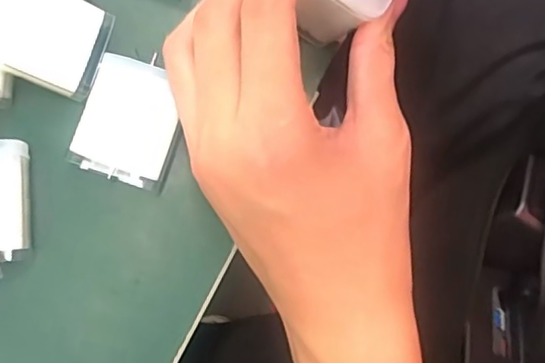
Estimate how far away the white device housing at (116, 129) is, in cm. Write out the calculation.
Edge pixels: (152, 62), (112, 179)
True span: about 5.4 cm
Span in pixels = sqrt((152 - 112)^2 + (179 - 62)^2) = 124 px
Focal length: about 570 px
Distance from the camera = focal length * true span / span in pixels = 570 * 5.4 / 124 = 24.8 cm
